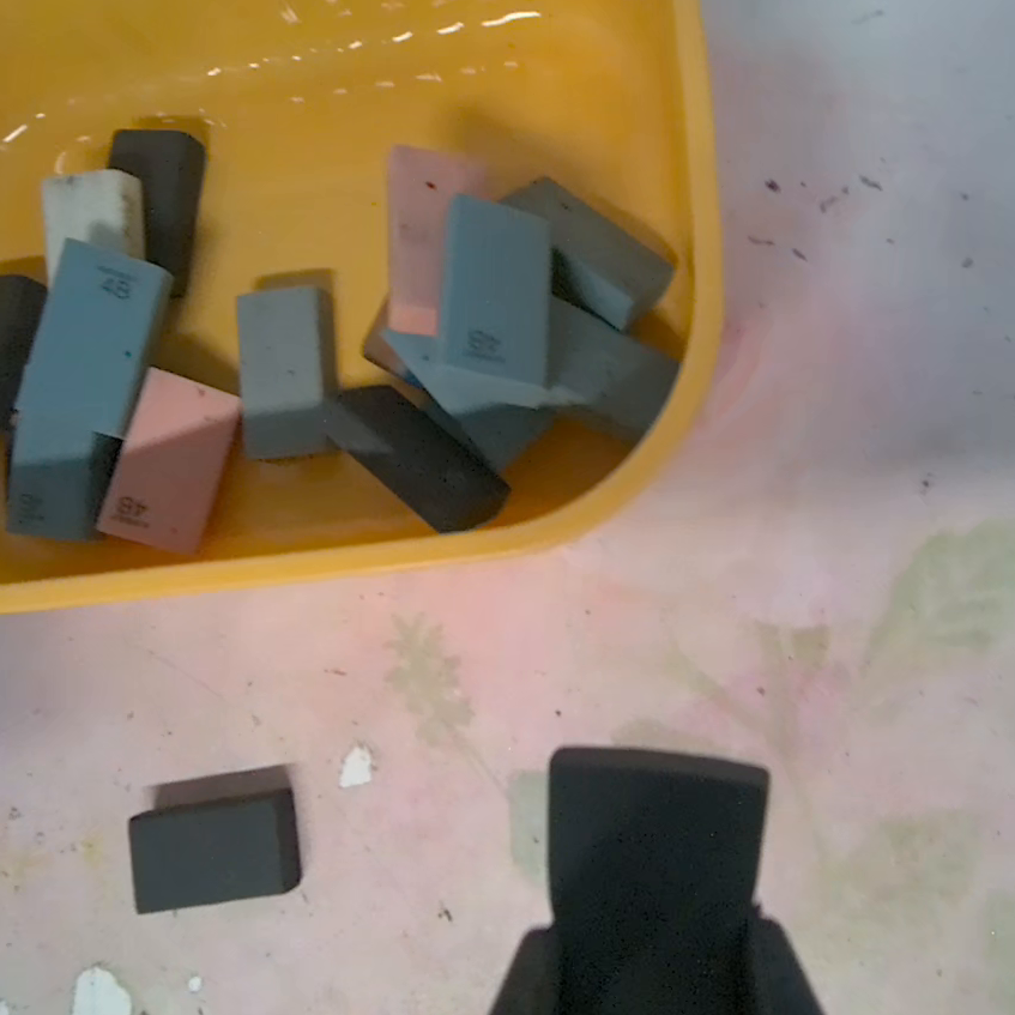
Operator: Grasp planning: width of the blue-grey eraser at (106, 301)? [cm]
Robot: around 2.9 centimetres
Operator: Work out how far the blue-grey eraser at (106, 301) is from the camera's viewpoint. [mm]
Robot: around 216 millimetres
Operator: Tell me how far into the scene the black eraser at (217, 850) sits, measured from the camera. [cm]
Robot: around 22.3 centimetres
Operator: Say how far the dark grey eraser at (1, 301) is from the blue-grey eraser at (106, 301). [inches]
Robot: around 1.9 inches
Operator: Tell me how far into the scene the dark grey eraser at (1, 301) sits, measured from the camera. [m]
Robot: around 0.237 metres
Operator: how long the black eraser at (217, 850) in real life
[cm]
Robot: around 4.8 centimetres
